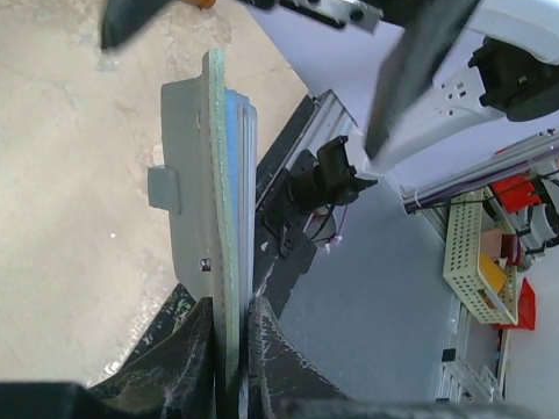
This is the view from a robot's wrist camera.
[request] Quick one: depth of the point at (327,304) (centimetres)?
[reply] 72.0 centimetres
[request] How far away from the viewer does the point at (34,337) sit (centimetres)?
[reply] 41.4 centimetres
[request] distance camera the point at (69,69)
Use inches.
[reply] 21.2 inches
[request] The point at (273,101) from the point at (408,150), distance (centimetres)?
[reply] 31.1 centimetres
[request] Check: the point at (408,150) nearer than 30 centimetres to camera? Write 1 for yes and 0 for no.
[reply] 0
